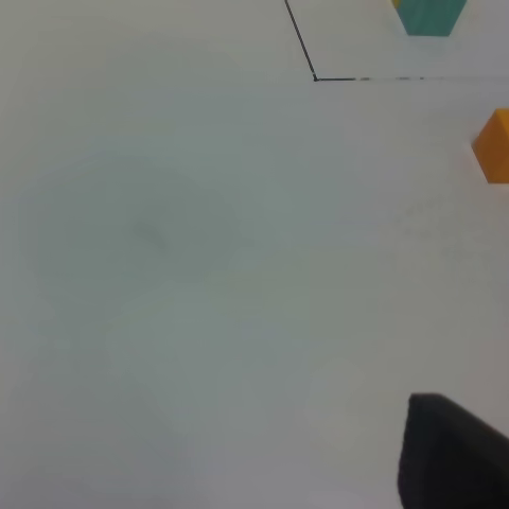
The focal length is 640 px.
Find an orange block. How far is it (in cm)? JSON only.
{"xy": [495, 144], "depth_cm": 48.1}
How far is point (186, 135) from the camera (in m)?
0.488
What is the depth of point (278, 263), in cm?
42.7
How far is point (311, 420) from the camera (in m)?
0.367
